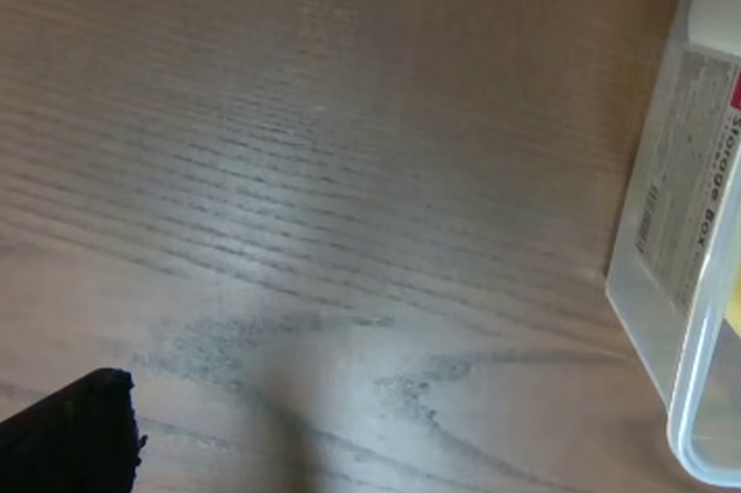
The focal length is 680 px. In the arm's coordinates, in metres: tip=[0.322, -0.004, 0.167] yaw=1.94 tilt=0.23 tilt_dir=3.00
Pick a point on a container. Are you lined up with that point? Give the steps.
Container: pixel (675, 304)
Where the gripper would land: (379, 131)
Gap right in the picture ≈ 0.089 m
Gap up in the picture ≈ -0.041 m
Picture right, in the arm's axes = (cos(yaw), sin(yaw)) = (cos(1.94), sin(1.94)) = (-0.361, 0.933)
Picture up, in the arm's axes = (-sin(yaw), cos(yaw)) = (-0.933, -0.361)
Move = gap right · picture right + gap up · picture up = 0.089 · (-0.361, 0.933) + (-0.041) · (-0.933, -0.361) = (0.006, 0.098) m
Target = tip + move = (0.322, -0.004) + (0.006, 0.098) = (0.328, 0.094) m
Distance to move = √(0.006² + 0.098²) = 0.098 m
Lined up (within 0.02 m)? 0.098 ≥ 0.02, so no
